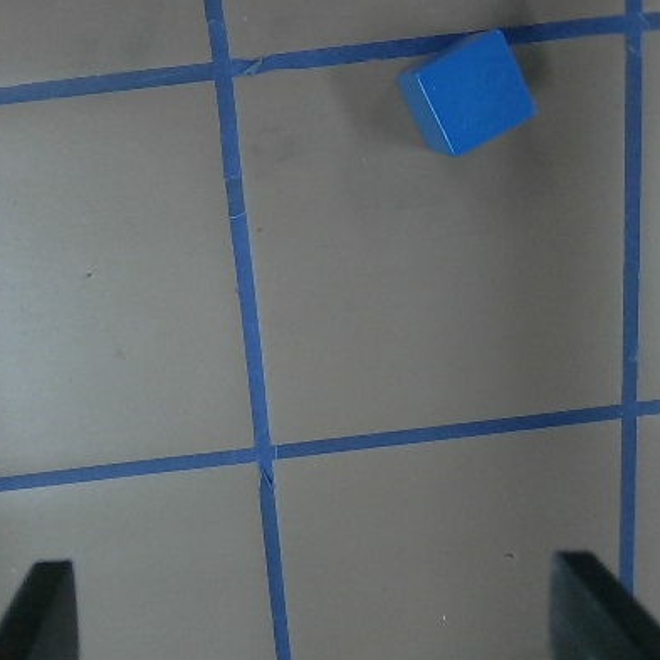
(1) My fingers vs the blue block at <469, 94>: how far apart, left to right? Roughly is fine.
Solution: right by 0.10 meters
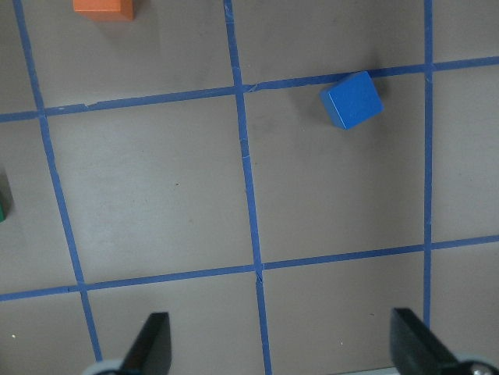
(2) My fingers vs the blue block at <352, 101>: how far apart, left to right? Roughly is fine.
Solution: right by 0.10 meters
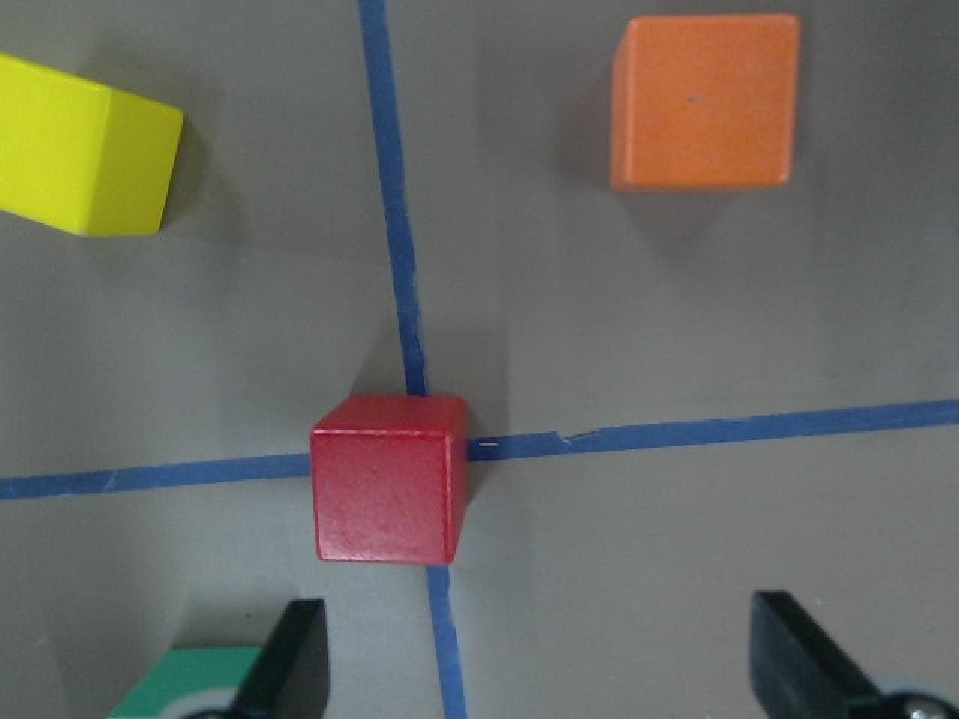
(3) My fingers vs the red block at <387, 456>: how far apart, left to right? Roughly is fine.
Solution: left by 0.04 meters
